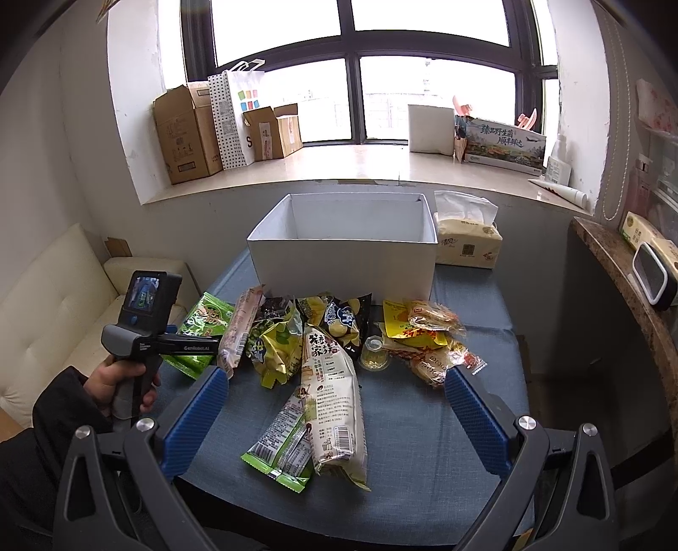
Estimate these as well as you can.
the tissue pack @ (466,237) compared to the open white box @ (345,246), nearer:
the open white box
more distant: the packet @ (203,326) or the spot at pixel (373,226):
the spot at pixel (373,226)
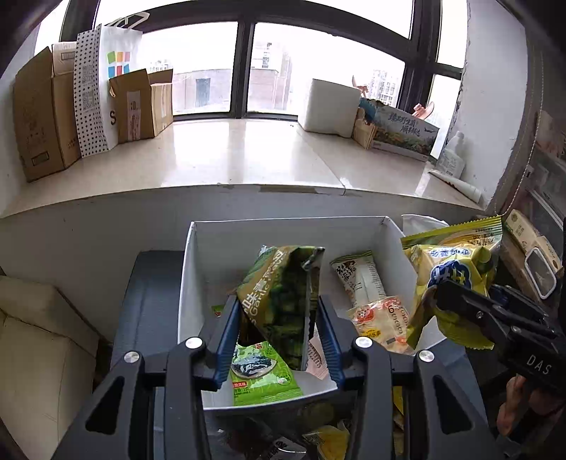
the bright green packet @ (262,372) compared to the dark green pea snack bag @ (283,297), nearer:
the dark green pea snack bag
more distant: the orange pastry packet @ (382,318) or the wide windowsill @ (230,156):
the wide windowsill
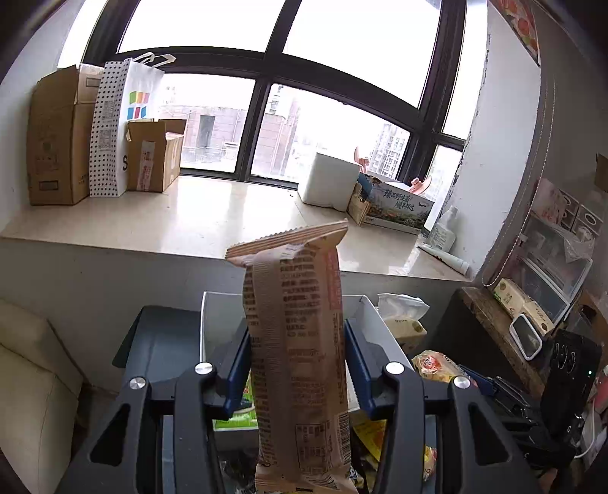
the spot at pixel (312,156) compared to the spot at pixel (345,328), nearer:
the spot at pixel (345,328)
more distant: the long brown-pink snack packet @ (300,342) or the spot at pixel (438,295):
the spot at pixel (438,295)
